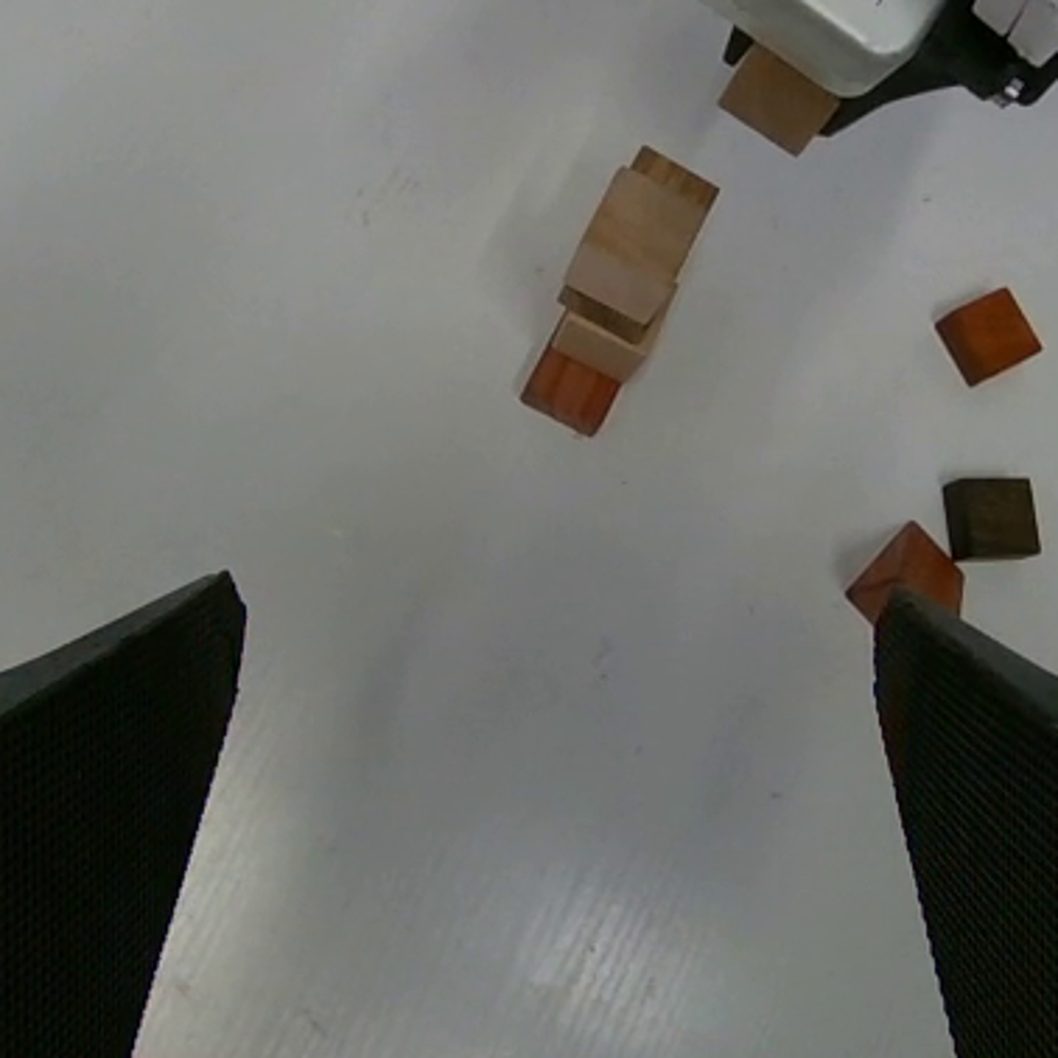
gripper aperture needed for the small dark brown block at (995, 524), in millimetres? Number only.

33

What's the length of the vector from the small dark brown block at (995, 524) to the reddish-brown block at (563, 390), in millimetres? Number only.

168

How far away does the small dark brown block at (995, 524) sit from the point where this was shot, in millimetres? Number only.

407

